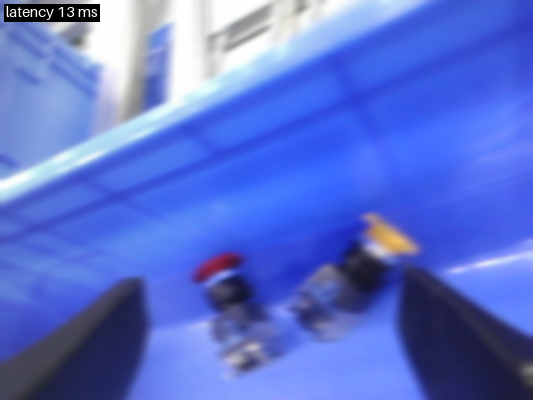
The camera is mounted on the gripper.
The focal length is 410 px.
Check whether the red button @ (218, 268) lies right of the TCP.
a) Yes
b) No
b)
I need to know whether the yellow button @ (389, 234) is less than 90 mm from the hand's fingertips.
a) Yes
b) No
b)
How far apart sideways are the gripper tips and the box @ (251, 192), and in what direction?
12 mm left
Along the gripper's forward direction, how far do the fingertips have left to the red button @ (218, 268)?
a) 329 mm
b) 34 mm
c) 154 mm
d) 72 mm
c)
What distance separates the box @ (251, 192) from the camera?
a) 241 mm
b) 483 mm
a)
